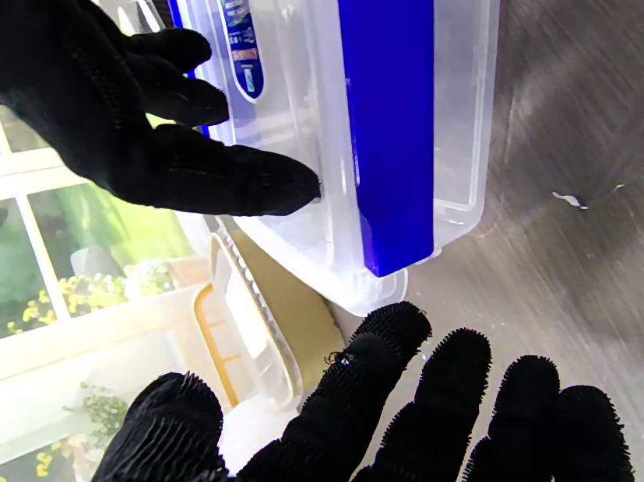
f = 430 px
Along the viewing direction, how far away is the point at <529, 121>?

About 0.147 metres

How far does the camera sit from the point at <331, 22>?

About 0.109 metres

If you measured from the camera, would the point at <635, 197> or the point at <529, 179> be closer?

The point at <635, 197>

